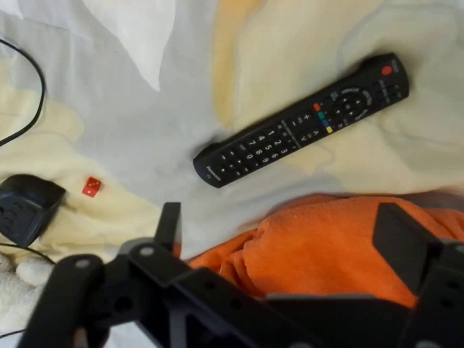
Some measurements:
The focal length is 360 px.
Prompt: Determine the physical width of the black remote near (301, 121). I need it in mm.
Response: 43 mm.

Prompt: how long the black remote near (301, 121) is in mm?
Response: 210 mm.

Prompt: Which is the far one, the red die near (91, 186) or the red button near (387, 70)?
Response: The red die.

